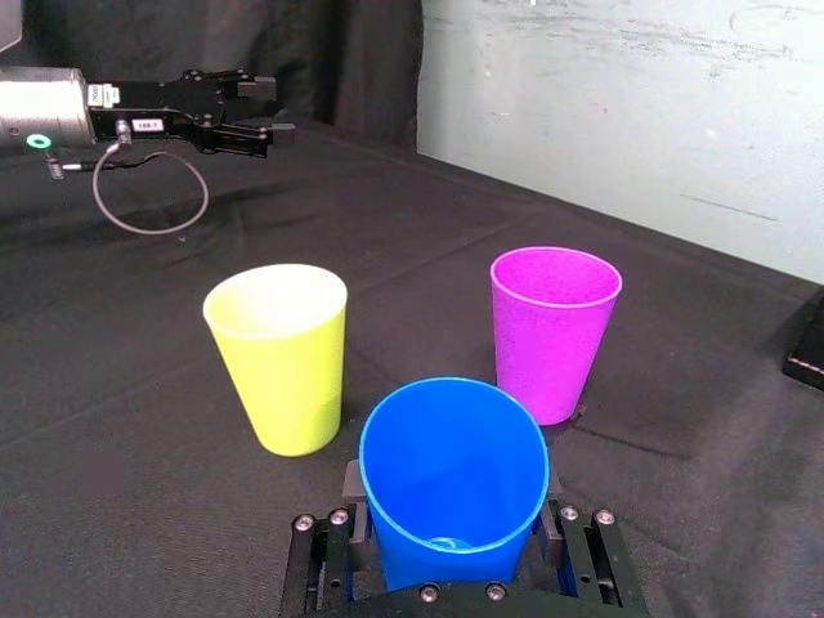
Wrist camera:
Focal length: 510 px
**is the yellow-green cup at (277, 354) thinner than 87 millimetres across
Answer yes or no.**
Yes

**Please tell me whether the blue cup at (453, 483) or the purple cup at (555, 327) is farther from the camera.**
The purple cup

**Please, the length of the yellow-green cup at (277, 354)?**
94 millimetres

**how far is the yellow-green cup at (277, 354) from the blue cup at (453, 483) in real life**
87 millimetres

